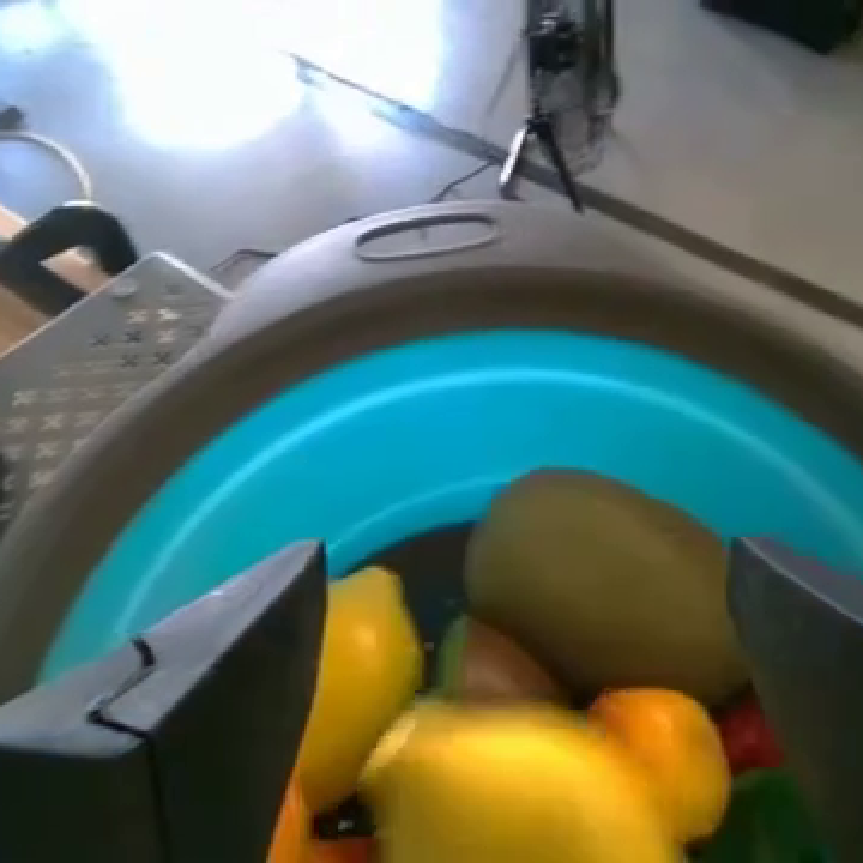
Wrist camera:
**To get rid of the brown kiwi near (610, 576) with a single half-width crop, which side should I cut away, right or left?**
right

**Sweeping your gaze up the frame from its lower edge, which would you notice first, the yellow lemon near (502, 768) or the brown kiwi near (610, 576)?**
the yellow lemon

**Trimming the picture strip by strip from its bottom, does the yellow lemon near (502, 768) survive longer than the brown kiwi near (610, 576)?**
no

**If a hand at the photo's centre retreats from the brown kiwi near (610, 576), does it go right or left?**
left

